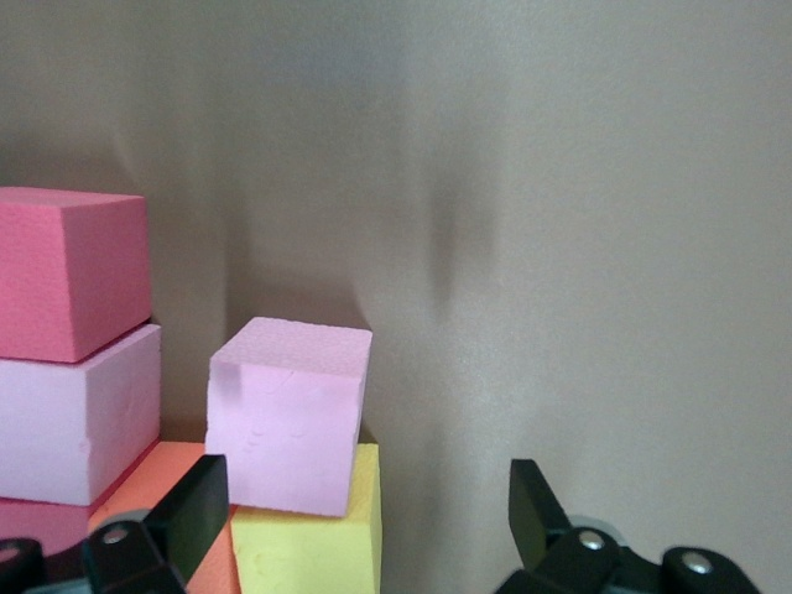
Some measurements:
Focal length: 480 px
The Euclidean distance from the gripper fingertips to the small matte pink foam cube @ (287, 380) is 45 mm.
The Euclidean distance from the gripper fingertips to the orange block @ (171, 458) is 129 mm.
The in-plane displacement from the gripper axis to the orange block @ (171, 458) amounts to 104 mm to the left and 23 mm down.
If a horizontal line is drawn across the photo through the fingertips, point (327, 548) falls below it.
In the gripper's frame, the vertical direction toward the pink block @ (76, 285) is up.
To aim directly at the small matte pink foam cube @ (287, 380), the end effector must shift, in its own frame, up.
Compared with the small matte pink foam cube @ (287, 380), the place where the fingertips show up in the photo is lower.
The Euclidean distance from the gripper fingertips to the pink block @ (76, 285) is 129 mm.
